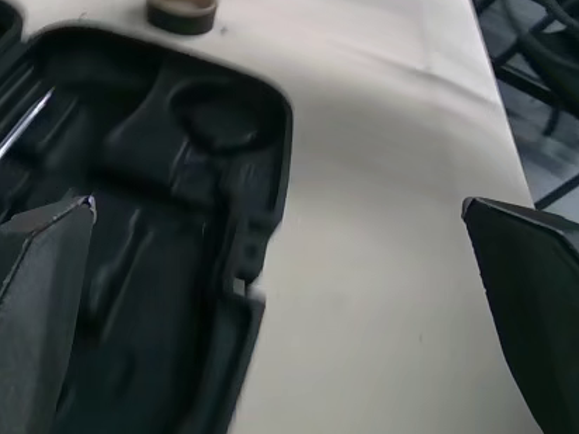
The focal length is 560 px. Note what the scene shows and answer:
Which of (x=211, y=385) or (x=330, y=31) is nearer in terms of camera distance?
(x=211, y=385)

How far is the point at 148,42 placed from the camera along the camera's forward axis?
278mm

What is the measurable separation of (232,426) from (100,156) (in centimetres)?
11.7

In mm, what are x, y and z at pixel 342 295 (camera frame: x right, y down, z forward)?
(21, 33, 237)

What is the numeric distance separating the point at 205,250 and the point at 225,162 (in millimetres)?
49

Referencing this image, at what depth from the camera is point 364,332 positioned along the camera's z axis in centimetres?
22.7

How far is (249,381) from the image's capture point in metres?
0.198

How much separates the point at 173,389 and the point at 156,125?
11.9 centimetres

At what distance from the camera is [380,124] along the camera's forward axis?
1.096 ft

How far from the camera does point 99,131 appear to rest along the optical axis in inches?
9.22

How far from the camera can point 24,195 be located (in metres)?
0.197

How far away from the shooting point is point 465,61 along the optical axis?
0.423m

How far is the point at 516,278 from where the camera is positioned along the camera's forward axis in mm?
90

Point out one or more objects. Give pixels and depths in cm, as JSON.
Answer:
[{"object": "tape roll", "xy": [179, 3], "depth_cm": 36.3}]

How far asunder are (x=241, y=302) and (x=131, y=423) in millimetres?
54

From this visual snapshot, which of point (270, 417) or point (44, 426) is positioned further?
point (270, 417)

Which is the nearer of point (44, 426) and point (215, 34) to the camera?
point (44, 426)

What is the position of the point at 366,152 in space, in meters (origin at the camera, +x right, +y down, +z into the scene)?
(0.042, -0.036, 0.312)
